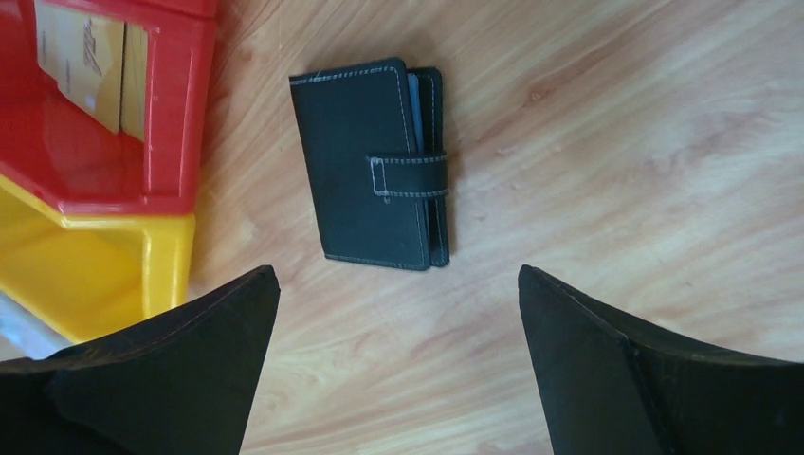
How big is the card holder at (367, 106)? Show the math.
Physical size ≈ 10.1 cm
Edges: (362, 64), (398, 268)
Size in pixels = sqrt((398 - 362)^2 + (268 - 64)^2) = 207 px
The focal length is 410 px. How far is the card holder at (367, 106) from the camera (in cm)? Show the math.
Distance = focal length * physical size / size in pixels = 410 * 10.1 / 207 = 20.0 cm
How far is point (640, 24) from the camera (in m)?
0.154
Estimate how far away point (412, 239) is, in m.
0.204
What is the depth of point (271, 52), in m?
0.220
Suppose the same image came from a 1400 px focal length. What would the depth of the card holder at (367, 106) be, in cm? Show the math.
Distance = focal length * physical size / size in pixels = 1400 * 10.1 / 207 = 68.3 cm
